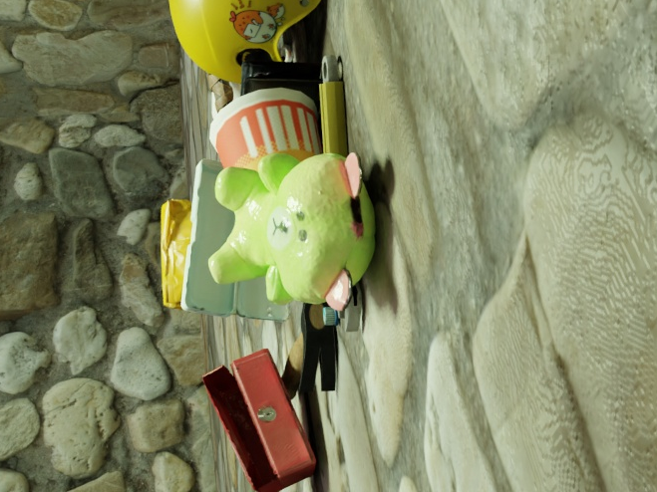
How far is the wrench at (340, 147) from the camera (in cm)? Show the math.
Edges: (340, 57), (343, 324)
True span across the view ≈ 26.5 cm
Span in pixels = √((343 - 340)² + (324 - 57)²) = 267 px
Focal length ≈ 910 px
Distance from the camera = focal length · true span / span in pixels = 910 · 26.5 / 267 = 90.3 cm
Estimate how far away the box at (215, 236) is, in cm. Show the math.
Edges: (216, 161), (216, 316)
True span across the view ≈ 19.4 cm
Span in pixels = 316 - 161 = 155 px
Distance from the camera = focal length · true span / span in pixels = 910 · 19.4 / 155 = 113.9 cm
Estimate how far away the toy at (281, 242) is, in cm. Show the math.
Edges: (211, 255), (373, 254)
True span across the view ≈ 15.0 cm
Span in pixels = √((373 - 211)² + (255 - 254)²) = 162 px
Distance from the camera = focal length · true span / span in pixels = 910 · 15.0 / 162 = 84.3 cm
